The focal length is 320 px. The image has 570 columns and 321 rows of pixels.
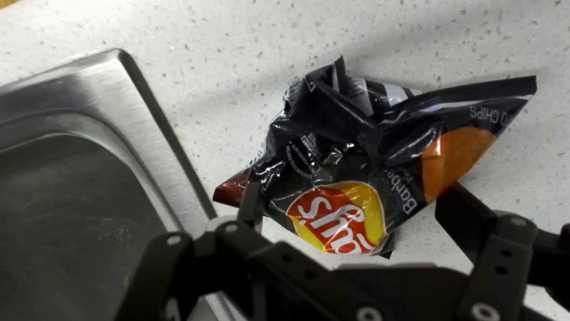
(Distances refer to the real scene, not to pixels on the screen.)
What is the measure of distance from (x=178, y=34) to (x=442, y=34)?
0.148m

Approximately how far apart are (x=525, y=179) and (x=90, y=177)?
44.5 cm

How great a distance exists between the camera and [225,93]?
203 millimetres

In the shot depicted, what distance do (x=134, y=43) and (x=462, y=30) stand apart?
18.6 cm

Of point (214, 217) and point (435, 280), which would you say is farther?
point (214, 217)

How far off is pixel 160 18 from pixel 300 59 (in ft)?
0.277

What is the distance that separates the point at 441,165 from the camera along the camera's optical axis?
13.7 cm

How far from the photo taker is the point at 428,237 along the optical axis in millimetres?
230

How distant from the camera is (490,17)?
168 mm

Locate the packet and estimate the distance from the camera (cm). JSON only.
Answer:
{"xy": [329, 151], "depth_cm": 14.8}

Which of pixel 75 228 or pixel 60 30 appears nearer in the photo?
pixel 60 30

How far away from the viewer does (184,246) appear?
104 millimetres

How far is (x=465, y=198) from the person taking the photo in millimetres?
134

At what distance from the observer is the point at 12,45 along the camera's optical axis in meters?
0.208

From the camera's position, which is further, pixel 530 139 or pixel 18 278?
pixel 18 278

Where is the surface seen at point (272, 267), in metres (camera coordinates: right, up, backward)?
(-0.004, -0.030, -0.088)

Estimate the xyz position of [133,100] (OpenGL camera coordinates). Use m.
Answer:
(-0.100, 0.036, -0.210)

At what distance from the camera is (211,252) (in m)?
0.111
